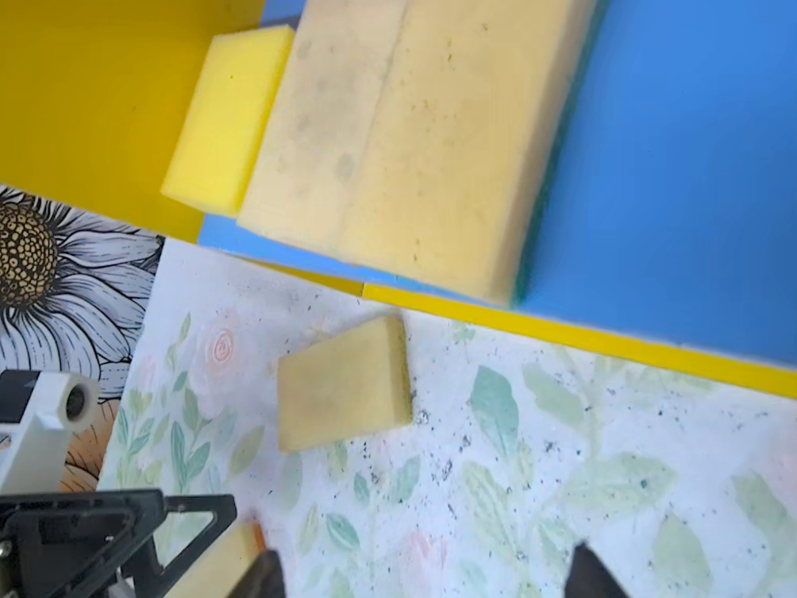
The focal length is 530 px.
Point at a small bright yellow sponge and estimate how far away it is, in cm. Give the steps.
Pixel: (228, 122)
Opposite edges: (197, 209), (258, 29)
Size in pixels = √((258 - 197)² + (209 - 29)²) = 190 px
Physical size ≈ 8.7 cm
Distance from the camera = focal length · physical size / size in pixels = 530 · 8.7 / 190 = 24.3 cm
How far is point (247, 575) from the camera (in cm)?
8.4
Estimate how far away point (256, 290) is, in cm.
50.3
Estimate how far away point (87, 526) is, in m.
0.26
